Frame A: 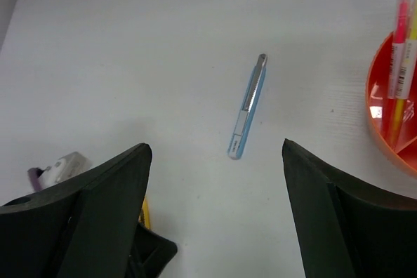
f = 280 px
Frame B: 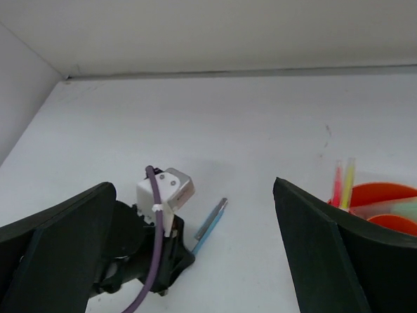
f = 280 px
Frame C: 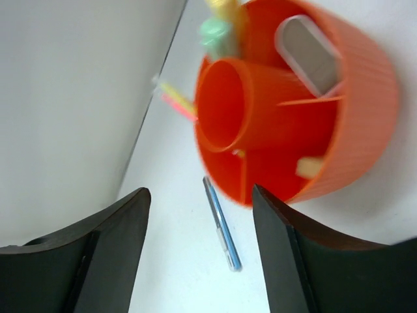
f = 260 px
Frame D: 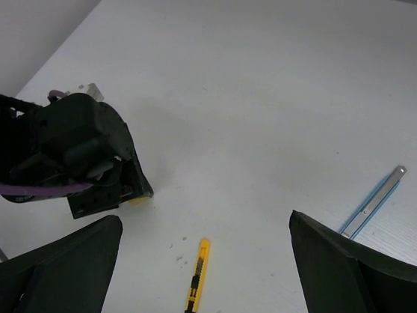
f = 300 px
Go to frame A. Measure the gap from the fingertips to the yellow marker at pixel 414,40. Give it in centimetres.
It measures 17.6 centimeters.
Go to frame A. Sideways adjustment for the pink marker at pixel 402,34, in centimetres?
Looks like 14.2 centimeters to the right.
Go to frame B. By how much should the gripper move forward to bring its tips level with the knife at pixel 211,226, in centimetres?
It's 11.2 centimeters.
